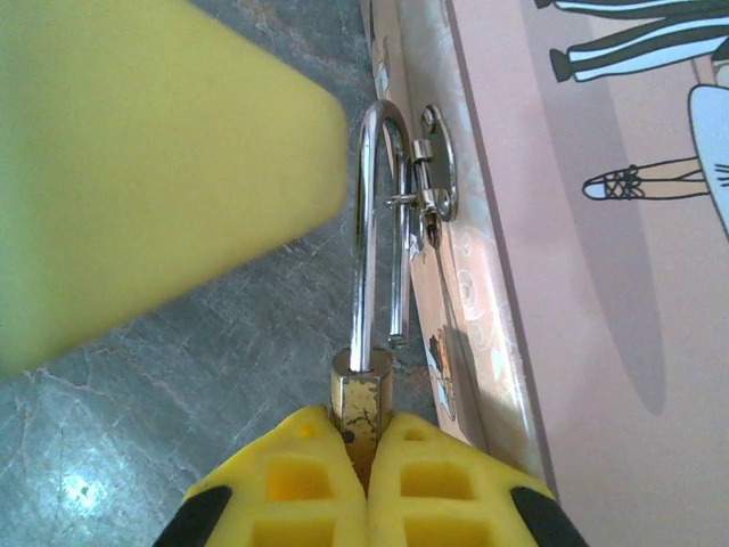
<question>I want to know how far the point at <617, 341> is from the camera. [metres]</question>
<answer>0.071</answer>
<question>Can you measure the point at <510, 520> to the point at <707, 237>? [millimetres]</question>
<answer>58</answer>
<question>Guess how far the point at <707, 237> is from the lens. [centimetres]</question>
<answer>7.5</answer>
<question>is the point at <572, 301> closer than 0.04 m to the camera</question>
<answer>No</answer>
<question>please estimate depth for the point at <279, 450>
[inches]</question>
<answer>2.9</answer>
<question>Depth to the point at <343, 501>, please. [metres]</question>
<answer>0.060</answer>
